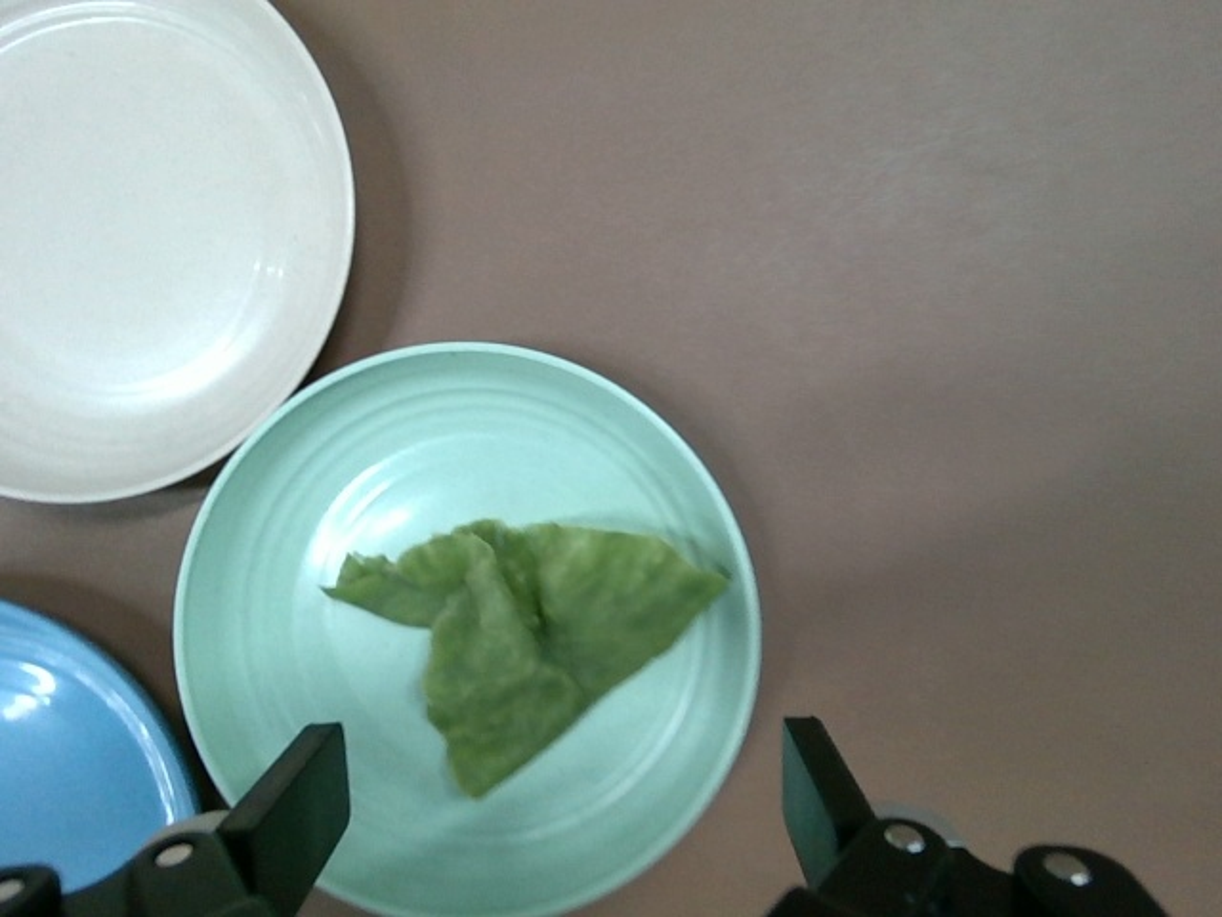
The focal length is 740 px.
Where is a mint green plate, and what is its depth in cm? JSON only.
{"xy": [417, 440], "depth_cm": 26.2}
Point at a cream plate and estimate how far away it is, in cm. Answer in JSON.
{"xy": [176, 170], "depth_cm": 26.4}
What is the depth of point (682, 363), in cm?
26.8
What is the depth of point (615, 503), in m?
0.262
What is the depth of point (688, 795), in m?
0.247
